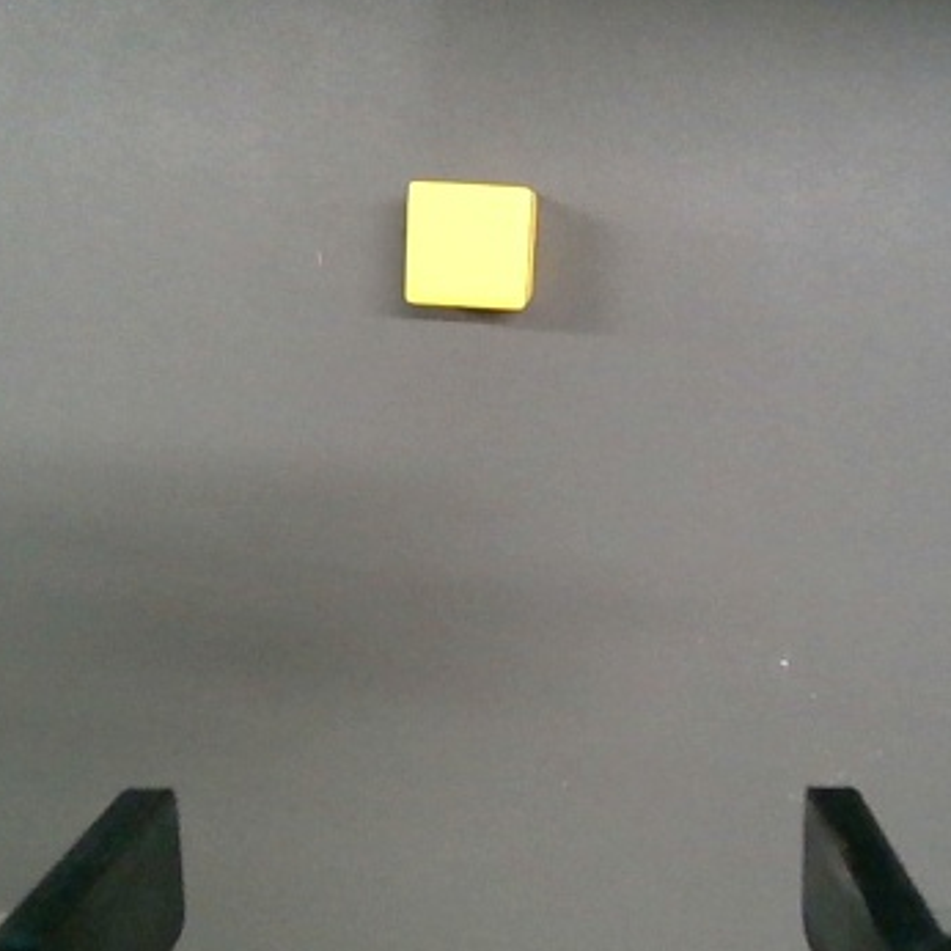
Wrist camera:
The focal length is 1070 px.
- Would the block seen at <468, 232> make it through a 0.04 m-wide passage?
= No
